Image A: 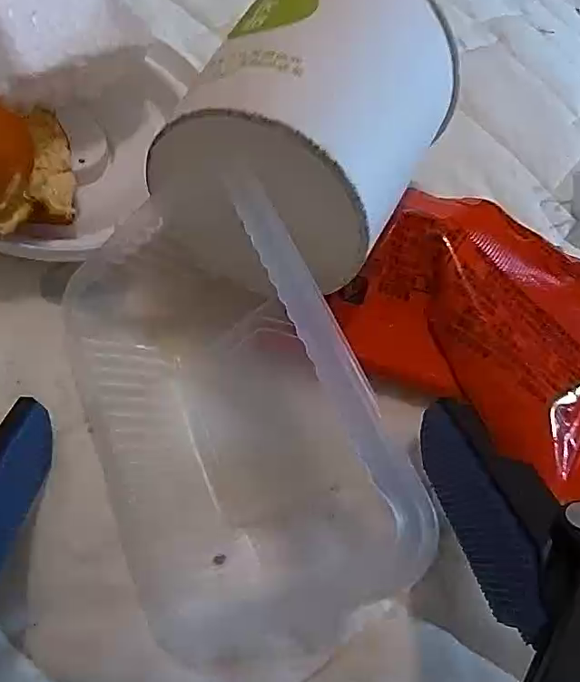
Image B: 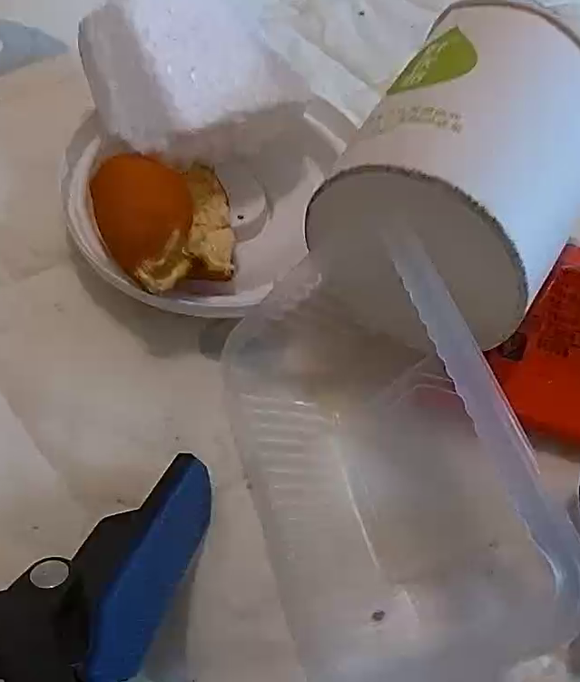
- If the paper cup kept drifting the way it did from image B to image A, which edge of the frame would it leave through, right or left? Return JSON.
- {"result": "left"}
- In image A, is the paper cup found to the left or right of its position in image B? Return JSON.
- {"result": "left"}
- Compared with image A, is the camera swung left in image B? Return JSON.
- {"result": "yes"}
